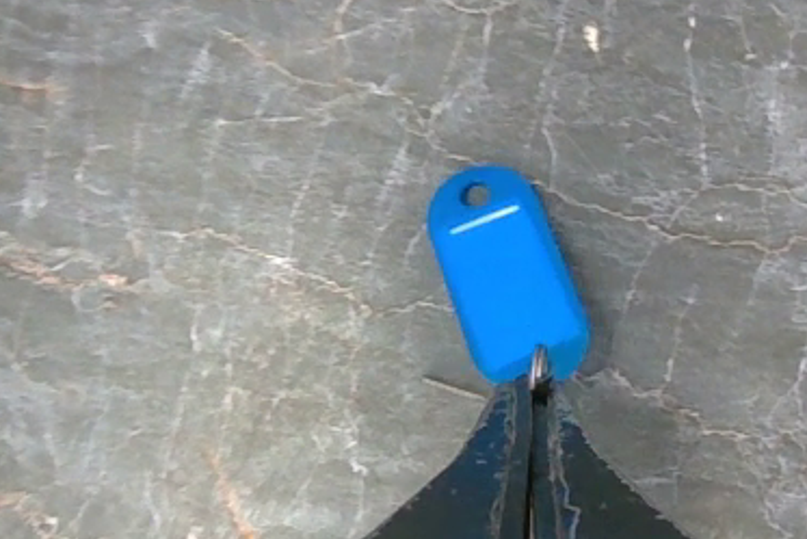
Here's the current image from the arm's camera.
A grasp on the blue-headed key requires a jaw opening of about 2.2 centimetres.
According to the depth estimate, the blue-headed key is 16.9 centimetres from the camera.
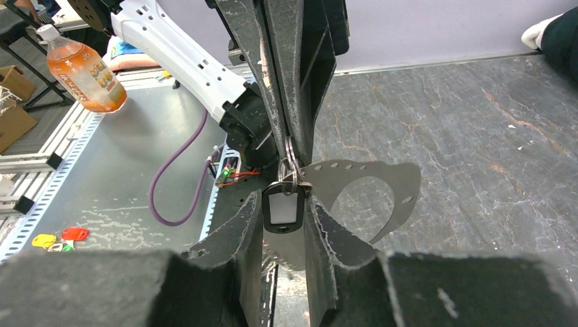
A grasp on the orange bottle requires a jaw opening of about 9.9 centimetres.
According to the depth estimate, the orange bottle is 61.1 centimetres from the camera.
